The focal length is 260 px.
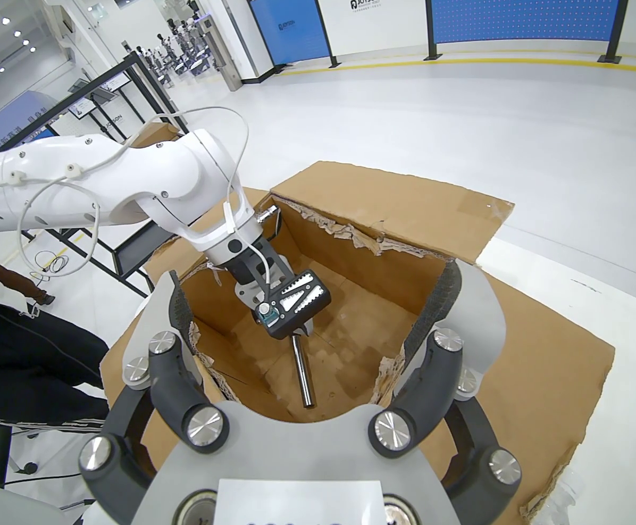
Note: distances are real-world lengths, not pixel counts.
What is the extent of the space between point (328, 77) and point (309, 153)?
1692mm

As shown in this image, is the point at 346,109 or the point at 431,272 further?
the point at 346,109

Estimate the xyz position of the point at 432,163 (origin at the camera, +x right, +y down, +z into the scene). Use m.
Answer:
(0.667, -0.583, 1.509)

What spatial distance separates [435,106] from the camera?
1.870 metres

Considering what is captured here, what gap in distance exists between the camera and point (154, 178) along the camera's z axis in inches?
8.83

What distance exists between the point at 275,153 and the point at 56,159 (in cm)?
219.7

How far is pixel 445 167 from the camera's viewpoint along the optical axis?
1453 millimetres

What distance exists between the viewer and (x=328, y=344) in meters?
0.387

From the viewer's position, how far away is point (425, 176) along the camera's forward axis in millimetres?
1456

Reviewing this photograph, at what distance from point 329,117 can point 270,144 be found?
0.611 metres

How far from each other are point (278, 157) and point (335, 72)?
1787 millimetres

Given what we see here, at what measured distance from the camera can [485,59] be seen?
6.829ft

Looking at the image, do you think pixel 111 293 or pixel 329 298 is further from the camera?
pixel 111 293

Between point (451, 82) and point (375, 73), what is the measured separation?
3.066ft

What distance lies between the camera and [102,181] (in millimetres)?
216

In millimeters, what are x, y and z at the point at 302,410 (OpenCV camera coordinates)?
(-25, 200, 340)

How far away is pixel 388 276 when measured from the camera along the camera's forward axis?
1.101 ft

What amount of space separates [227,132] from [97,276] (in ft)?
6.443

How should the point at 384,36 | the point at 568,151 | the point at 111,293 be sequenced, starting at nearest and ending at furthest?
1. the point at 568,151
2. the point at 111,293
3. the point at 384,36

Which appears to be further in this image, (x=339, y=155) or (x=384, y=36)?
(x=384, y=36)

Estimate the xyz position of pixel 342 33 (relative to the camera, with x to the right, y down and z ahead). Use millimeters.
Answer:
(277, -2738, 2874)

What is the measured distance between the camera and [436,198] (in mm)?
299

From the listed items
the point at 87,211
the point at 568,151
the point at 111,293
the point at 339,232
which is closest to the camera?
the point at 87,211
